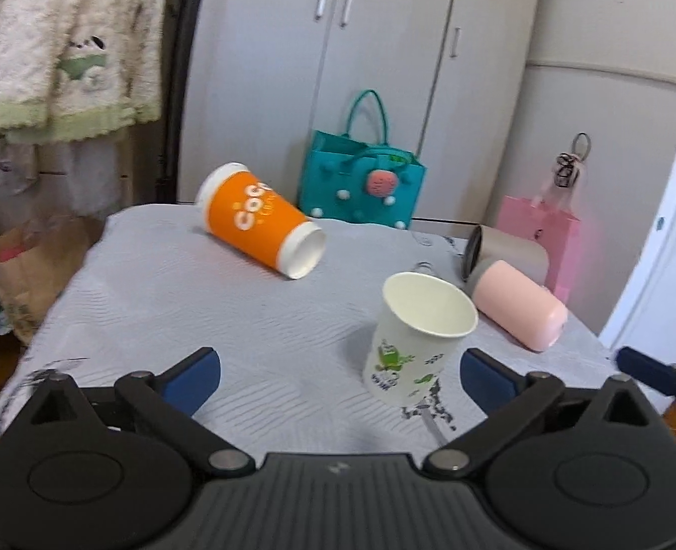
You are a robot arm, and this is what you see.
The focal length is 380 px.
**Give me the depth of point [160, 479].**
5.2cm

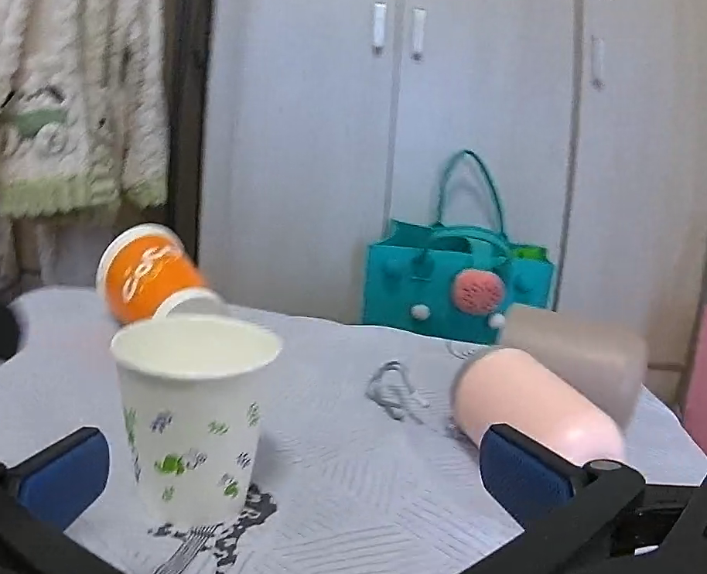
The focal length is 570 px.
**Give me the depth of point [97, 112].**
84.9cm

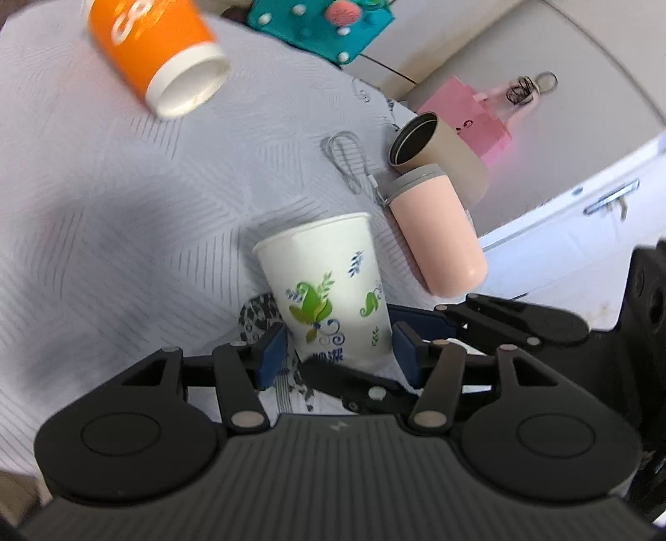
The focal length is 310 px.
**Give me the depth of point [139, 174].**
14.9cm

